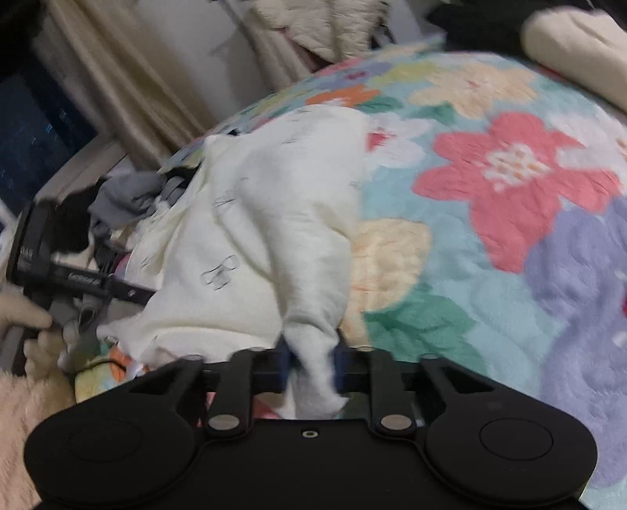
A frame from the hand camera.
Measured from the camera, the farther of point [152, 384] and point [186, 108] is point [186, 108].
From the viewpoint of this photo, point [408, 175] is 0.209 m away.
The camera depth at point [521, 170] is 0.147 m.
Between point [507, 188] and point [382, 37], the nearer to the camera turns out to be point [507, 188].
From the look of it, point [542, 353] is 0.093 m from the camera.
